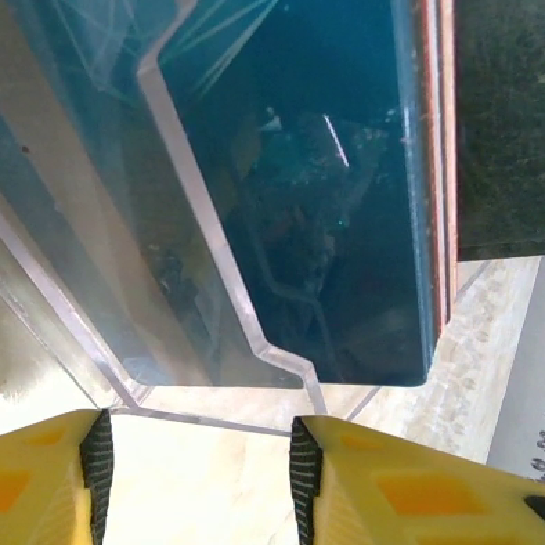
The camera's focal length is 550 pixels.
Using the camera on the wrist, should the hand be nudged up or down to point right at the black card at <526, 69>? Answer: up
Looking at the image, how far left or right of the fingertips is the black card at <526, 69> (centimeters)? Answer: right: 4.4
Please state the horizontal and vertical adjustment that aligns the gripper's axis with the blue card at <318, 180>. In centimeters, please. Answer: right: 1.3 and up: 5.1
How far ahead of your fingertips is the black card at <526, 69>, counting only the way the gripper faces (centimeters)? Answer: 0.8
